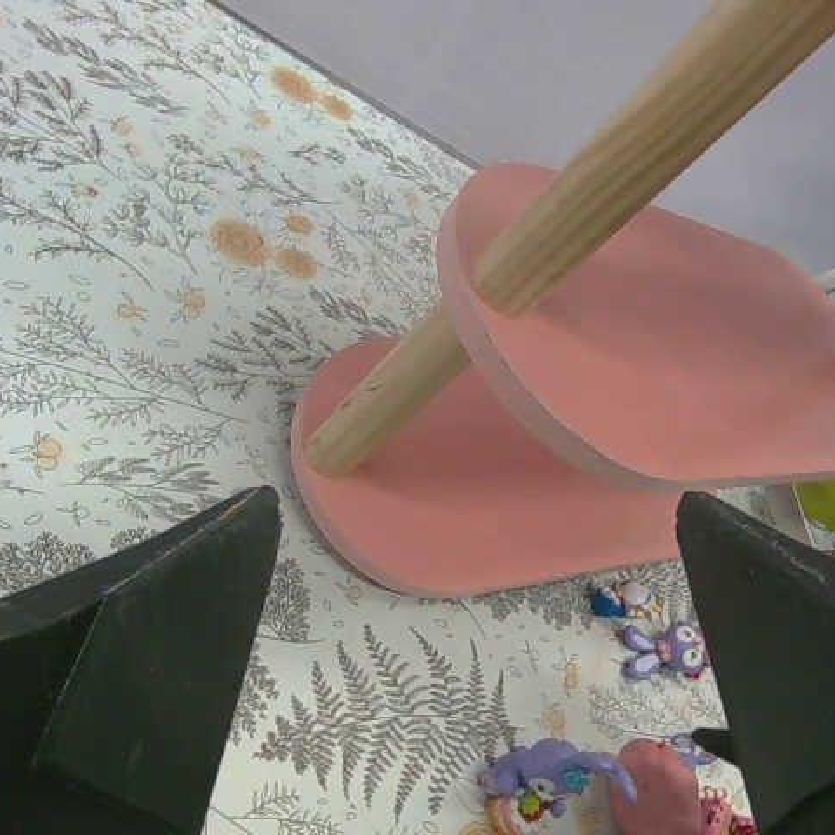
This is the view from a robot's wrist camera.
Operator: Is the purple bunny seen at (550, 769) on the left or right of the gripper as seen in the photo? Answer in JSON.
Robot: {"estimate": "right"}
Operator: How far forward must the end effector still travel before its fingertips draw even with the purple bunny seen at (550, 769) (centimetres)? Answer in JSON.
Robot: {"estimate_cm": 0.6}
